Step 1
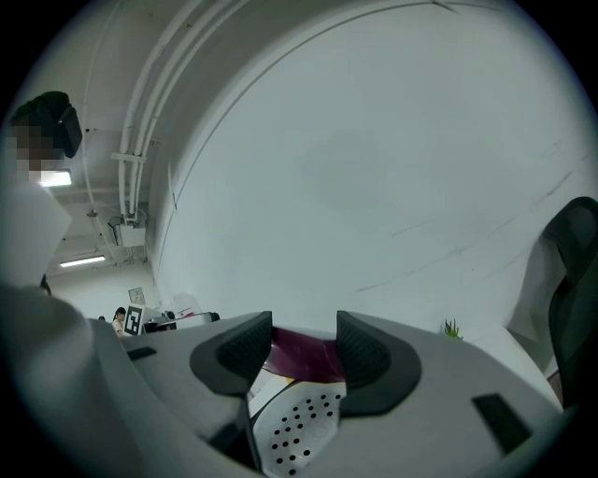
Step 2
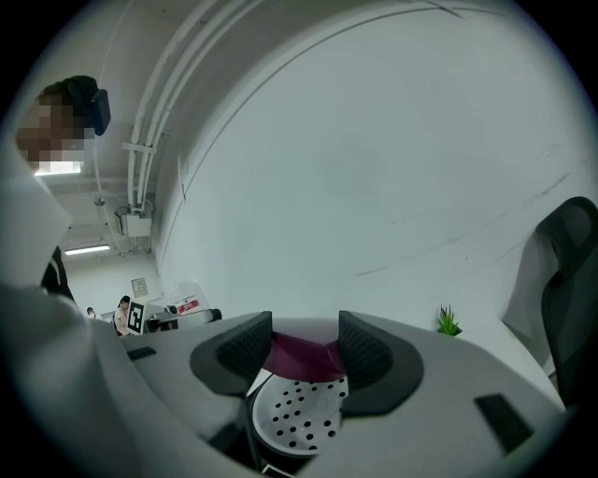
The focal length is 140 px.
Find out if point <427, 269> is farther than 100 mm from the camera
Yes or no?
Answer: yes
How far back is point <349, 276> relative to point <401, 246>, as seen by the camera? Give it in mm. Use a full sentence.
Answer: The range offset of point <349, 276> beyond point <401, 246> is 88 mm.
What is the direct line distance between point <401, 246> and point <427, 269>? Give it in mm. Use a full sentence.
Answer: The distance separating point <401, 246> and point <427, 269> is roughly 100 mm.
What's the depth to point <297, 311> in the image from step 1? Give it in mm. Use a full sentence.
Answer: In camera coordinates, point <297, 311> in the image from step 1 has a depth of 487 mm.
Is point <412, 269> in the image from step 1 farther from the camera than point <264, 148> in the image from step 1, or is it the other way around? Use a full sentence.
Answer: Between point <412, 269> in the image from step 1 and point <264, 148> in the image from step 1, the object deeper in the scene is point <264, 148> in the image from step 1.
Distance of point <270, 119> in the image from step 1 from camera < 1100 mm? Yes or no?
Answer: yes
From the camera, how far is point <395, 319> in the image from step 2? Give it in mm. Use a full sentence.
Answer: The distance from the camera to point <395, 319> in the image from step 2 is 353 mm.
